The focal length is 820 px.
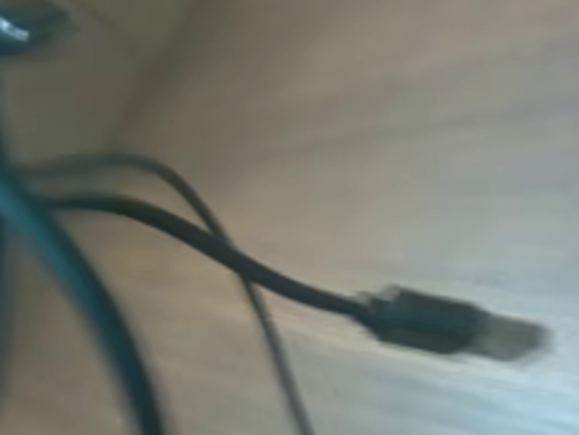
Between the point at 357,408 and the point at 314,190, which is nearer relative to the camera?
the point at 357,408

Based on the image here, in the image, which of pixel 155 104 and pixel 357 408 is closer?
pixel 357 408

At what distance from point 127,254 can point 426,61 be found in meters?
0.308

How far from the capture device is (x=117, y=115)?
2.892ft

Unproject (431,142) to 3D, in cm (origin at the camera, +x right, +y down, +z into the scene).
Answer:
(7.9, -4.1, 46.4)

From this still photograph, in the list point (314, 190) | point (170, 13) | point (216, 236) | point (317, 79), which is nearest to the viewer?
point (314, 190)

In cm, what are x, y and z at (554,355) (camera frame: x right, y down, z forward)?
(10.5, 5.5, 32.3)

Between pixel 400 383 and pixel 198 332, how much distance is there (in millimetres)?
193

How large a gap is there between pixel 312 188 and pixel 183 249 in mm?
134

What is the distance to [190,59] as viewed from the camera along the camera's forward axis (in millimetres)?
843

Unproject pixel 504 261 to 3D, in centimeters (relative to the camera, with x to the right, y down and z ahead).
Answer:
(9.7, 2.0, 37.3)

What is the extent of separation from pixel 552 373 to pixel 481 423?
35mm

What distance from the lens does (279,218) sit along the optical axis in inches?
21.19

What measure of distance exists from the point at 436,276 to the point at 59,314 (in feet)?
1.412

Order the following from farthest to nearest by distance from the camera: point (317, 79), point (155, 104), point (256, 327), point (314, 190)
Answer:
1. point (155, 104)
2. point (317, 79)
3. point (314, 190)
4. point (256, 327)

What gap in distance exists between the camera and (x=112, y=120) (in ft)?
2.881

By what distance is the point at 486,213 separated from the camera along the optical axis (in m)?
0.399

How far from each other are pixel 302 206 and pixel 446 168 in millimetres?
115

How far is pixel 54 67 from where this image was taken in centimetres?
84.9

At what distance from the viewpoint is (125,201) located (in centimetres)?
73.2

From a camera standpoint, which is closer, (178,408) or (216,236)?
(178,408)

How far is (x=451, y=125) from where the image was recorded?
0.461 m

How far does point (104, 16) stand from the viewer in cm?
87.6
